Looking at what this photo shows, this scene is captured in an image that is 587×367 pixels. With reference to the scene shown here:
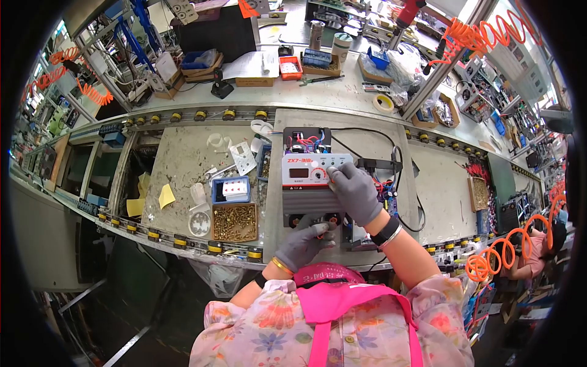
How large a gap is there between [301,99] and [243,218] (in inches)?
21.27

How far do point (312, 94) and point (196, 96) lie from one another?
1.809 ft

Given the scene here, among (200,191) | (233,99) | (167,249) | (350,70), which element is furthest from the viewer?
(350,70)

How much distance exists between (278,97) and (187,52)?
1.800 ft

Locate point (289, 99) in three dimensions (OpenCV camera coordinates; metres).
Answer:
(-0.023, -0.343, 0.751)

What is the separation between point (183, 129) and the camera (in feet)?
2.504

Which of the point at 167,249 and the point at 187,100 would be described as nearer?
the point at 167,249

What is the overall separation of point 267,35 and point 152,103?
96.8 cm

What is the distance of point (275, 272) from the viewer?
33.1 cm

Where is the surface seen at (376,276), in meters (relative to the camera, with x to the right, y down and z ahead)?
(0.532, 0.633, 1.035)

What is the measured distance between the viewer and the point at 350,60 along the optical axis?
881 millimetres

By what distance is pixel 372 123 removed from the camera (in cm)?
74.2

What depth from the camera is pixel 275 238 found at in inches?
22.19

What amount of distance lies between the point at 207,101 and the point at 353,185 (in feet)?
2.490

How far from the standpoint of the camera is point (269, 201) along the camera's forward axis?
24.39 inches

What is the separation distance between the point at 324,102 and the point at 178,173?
0.701m

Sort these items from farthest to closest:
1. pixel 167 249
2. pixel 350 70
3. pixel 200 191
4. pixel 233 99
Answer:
pixel 350 70
pixel 233 99
pixel 200 191
pixel 167 249

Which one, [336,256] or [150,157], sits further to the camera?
[150,157]

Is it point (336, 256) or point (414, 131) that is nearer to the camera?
point (336, 256)

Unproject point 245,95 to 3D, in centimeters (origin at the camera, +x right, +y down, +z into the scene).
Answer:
(-22.2, -37.6, 75.5)

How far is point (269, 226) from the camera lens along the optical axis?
591 mm

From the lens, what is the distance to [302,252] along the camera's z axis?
353 mm

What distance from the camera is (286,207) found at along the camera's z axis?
0.414 m
